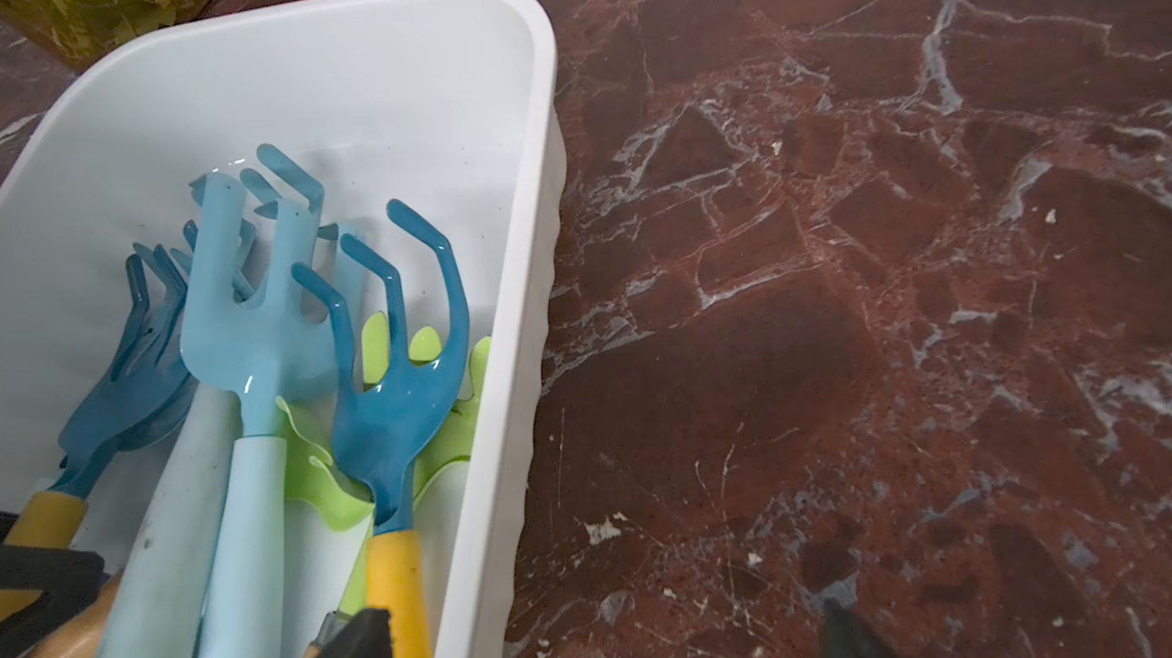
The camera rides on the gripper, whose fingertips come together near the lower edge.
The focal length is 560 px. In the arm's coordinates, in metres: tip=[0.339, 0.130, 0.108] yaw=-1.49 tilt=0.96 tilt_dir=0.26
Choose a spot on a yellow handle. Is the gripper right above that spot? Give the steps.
Yellow handle: pixel (53, 521)
Going straight down, the gripper lands at: (678, 626)
Error right in the picture ~ -0.223 m
Error up in the picture ~ 0.029 m
Picture right, in the arm's axes = (cos(yaw), sin(yaw)) = (cos(-1.49), sin(-1.49)) = (0.081, -0.997)
Picture up, in the arm's axes = (-sin(yaw), cos(yaw)) = (0.997, 0.081)
Move = error right * picture right + error up * picture up = -0.223 * (0.081, -0.997) + 0.029 * (0.997, 0.081) = (0.011, 0.225) m
Goal = tip + move = (0.339, 0.130) + (0.011, 0.225) = (0.350, 0.355) m
Distance to move = sqrt(0.011**2 + 0.225**2) = 0.225 m
Lined up (within 0.02 m)? 0.225 >= 0.02, so no
